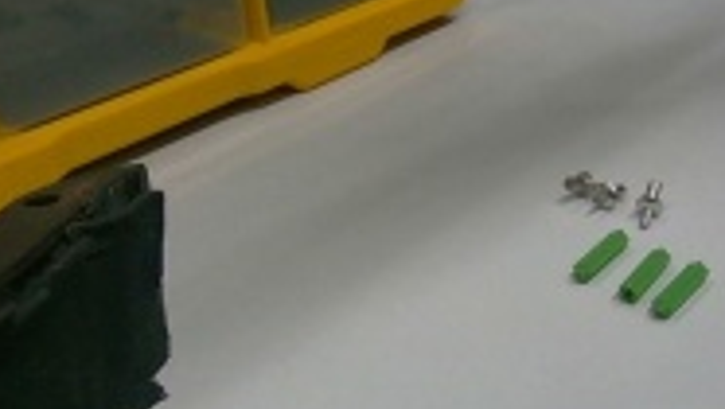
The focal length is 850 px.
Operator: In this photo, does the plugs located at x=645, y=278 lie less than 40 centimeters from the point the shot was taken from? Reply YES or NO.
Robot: YES
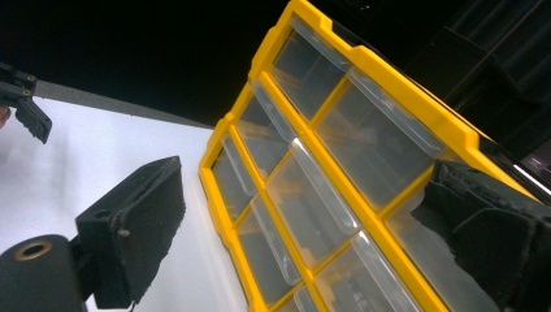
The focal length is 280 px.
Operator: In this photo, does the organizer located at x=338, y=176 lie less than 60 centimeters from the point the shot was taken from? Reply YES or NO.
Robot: YES
